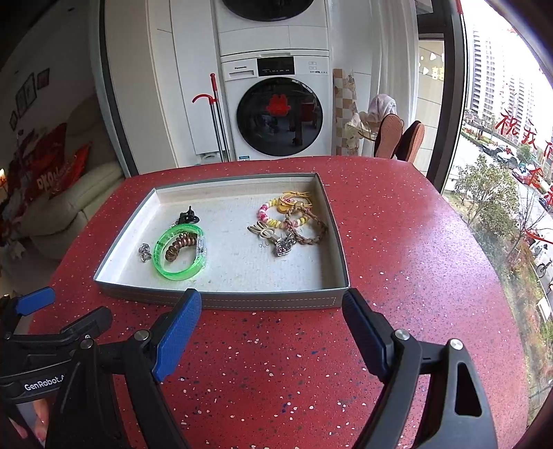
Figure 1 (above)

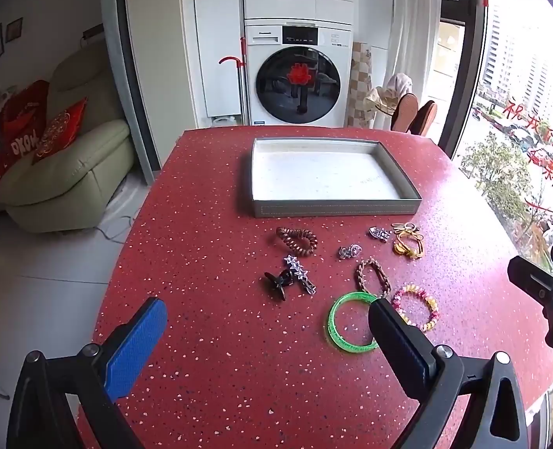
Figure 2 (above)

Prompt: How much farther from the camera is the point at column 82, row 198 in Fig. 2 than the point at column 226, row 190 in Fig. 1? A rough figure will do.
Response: 18 in

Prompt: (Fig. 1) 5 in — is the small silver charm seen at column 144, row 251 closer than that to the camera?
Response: no

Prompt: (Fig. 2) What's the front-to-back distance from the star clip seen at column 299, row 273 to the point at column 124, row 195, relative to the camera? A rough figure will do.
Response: 38 in

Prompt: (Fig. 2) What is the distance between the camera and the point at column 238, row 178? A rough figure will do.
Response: 17 in

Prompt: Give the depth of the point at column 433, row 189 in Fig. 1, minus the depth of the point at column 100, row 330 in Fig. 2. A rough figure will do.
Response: 4 in

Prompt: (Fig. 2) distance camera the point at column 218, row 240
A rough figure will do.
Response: 13 in

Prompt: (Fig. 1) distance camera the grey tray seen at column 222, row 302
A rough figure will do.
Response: 7 in

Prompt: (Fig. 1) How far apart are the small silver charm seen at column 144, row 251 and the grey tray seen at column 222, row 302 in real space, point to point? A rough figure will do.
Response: 6 in

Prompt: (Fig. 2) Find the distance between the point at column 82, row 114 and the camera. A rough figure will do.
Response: 37 in

